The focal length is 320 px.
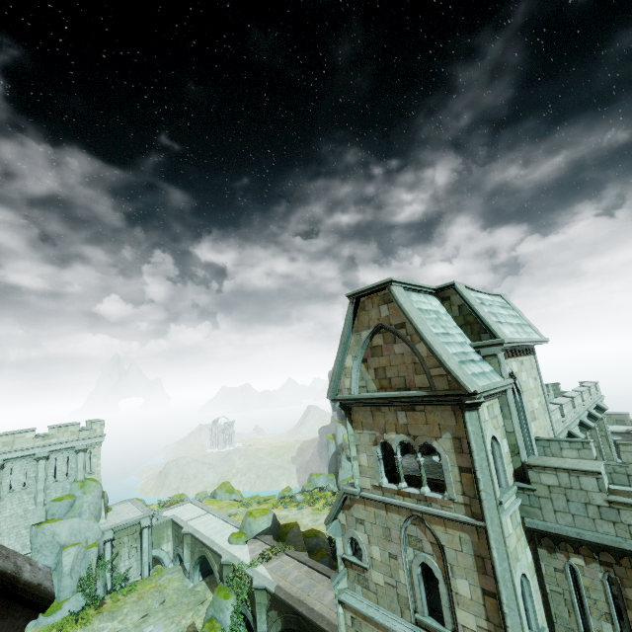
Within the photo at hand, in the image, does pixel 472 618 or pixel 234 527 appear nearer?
pixel 472 618

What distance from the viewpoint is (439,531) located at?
11227mm

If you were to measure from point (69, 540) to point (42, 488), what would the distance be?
5611 mm

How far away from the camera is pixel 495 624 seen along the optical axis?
9805 mm

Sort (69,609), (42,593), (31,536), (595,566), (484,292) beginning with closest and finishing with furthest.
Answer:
(42,593), (595,566), (484,292), (69,609), (31,536)

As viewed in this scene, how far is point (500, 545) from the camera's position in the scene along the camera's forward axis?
32.1 feet

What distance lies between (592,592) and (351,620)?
9260 mm

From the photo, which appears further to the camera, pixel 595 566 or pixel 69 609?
pixel 69 609

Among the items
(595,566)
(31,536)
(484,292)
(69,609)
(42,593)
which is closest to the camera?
(42,593)

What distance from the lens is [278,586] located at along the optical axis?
2225cm

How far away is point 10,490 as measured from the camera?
29.6 metres

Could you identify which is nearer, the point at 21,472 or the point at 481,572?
the point at 481,572

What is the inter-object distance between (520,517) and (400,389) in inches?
238

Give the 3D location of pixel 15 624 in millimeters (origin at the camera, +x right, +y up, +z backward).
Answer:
(-3093, -3174, -3250)

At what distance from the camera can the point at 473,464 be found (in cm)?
1038

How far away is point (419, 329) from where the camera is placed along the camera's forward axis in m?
11.3

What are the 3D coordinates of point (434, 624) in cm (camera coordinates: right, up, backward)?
(417, -1092, -1118)

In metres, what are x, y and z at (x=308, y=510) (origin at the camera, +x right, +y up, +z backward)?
(-1.09, -28.65, -46.66)

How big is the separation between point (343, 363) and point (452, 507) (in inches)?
262

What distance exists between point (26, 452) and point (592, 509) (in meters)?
42.7

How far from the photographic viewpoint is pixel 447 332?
12.8 meters

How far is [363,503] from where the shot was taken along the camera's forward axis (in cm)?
1376

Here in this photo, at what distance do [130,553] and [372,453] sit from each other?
117 feet
